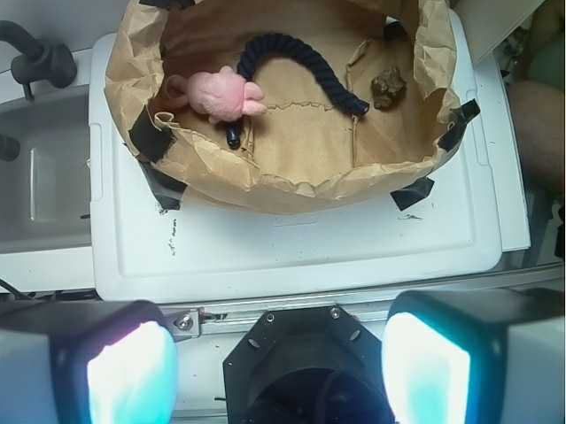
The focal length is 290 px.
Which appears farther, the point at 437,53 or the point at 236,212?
the point at 236,212

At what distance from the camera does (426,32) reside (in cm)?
20.4

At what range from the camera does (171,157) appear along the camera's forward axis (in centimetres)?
17.5

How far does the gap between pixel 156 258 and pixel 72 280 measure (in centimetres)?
11.4

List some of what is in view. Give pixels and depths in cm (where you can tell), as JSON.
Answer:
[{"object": "bunny", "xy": [221, 96], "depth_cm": 25.0}, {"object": "bag", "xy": [291, 188], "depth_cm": 15.5}, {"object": "rope", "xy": [288, 45]}]

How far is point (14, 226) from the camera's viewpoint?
337 mm

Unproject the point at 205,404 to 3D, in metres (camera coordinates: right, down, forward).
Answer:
(-0.085, 0.212, 0.306)

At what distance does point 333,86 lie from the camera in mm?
289

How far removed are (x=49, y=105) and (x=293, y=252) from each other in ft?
1.141

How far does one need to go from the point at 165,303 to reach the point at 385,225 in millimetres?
232

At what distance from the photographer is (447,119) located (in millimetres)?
180

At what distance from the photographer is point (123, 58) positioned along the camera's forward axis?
19.3cm

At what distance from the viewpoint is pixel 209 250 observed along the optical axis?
0.286 meters

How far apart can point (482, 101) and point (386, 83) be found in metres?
0.119

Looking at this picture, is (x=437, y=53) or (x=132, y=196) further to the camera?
(x=132, y=196)

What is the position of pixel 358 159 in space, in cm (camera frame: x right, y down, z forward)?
(7.4, -5.1, 29.0)

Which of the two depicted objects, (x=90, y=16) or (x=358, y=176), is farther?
(x=90, y=16)

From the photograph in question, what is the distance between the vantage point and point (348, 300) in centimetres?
28.2
